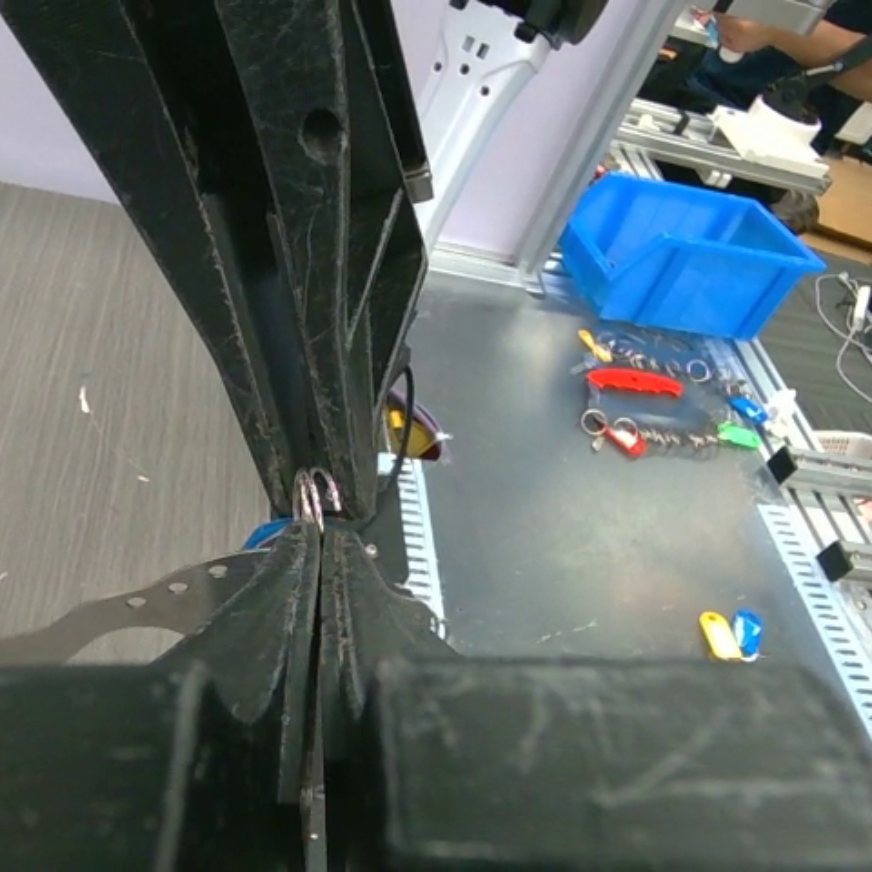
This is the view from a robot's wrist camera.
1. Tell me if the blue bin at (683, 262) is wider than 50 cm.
no
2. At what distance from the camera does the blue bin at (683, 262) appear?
Its depth is about 827 mm.
